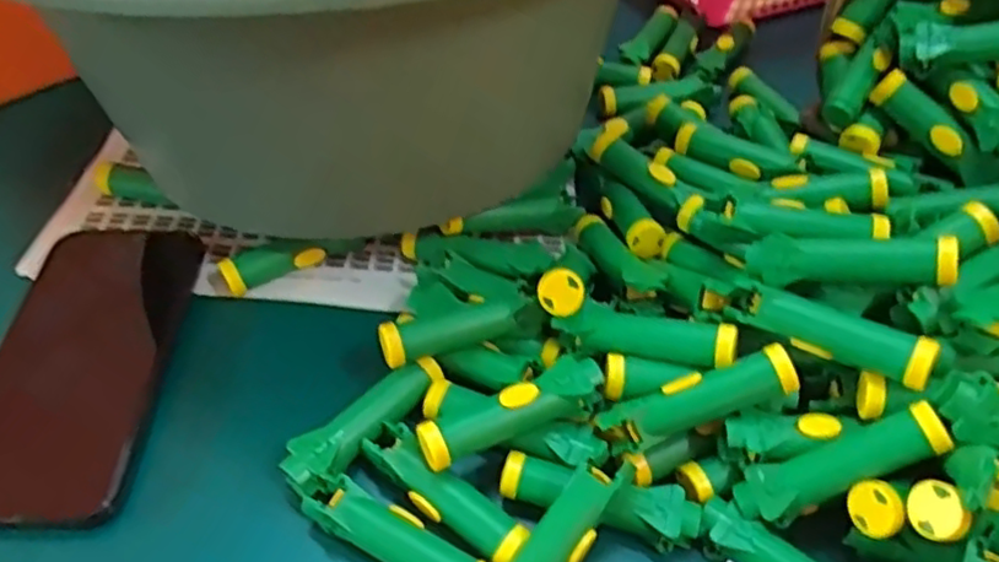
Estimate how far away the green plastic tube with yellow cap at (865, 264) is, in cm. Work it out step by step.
Endpoints: (745, 260), (960, 260)
Actual size ≈ 9.2 cm
Size in pixels = 960 - 745 = 215 px
Focal length ≈ 760 px
Distance = focal length * actual size / size in pixels = 760 * 9.2 / 215 = 32.5 cm
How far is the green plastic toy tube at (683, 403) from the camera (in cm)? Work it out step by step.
Endpoints: (601, 432), (792, 362)
Actual size ≈ 8.4 cm
Size in pixels = sqrt((792 - 601)^2 + (432 - 362)^2) = 203 px
Distance = focal length * actual size / size in pixels = 760 * 8.4 / 203 = 31.4 cm
